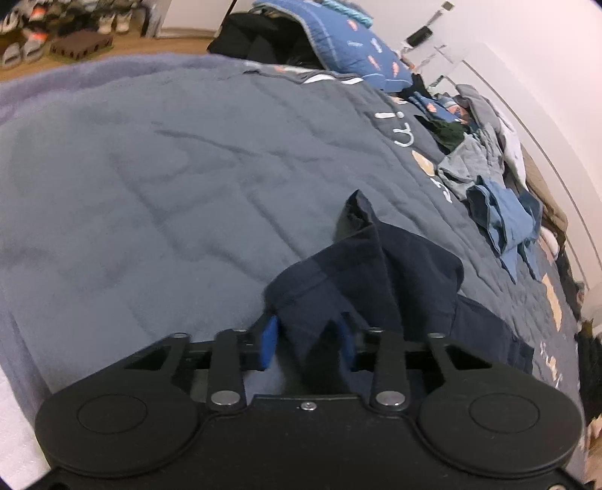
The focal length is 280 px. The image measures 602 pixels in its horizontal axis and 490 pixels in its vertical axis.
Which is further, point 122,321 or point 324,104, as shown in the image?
point 324,104

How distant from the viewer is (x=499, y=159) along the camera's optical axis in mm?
701

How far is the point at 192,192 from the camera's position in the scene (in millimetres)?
172

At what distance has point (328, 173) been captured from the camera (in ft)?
0.88

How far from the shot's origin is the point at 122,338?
112 millimetres

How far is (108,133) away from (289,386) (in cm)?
20.9

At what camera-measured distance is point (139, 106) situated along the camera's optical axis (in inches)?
7.03

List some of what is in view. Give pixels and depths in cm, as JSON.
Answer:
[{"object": "grey quilt", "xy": [169, 189], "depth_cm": 16.4}]

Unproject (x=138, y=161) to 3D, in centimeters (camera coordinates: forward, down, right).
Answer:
(15.9, -5.9, -11.6)

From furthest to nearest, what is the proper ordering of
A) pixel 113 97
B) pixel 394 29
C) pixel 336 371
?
pixel 394 29 → pixel 113 97 → pixel 336 371

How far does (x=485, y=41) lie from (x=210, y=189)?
6.139 feet

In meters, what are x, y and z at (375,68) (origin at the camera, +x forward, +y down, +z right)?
(0.606, -0.466, 0.170)

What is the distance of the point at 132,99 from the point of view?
17.8cm

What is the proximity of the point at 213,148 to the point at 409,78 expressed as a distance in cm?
95.0

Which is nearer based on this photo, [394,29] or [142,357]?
[142,357]

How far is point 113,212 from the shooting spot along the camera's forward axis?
13.7 centimetres

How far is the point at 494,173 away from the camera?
0.65m

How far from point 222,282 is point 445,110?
0.92 metres
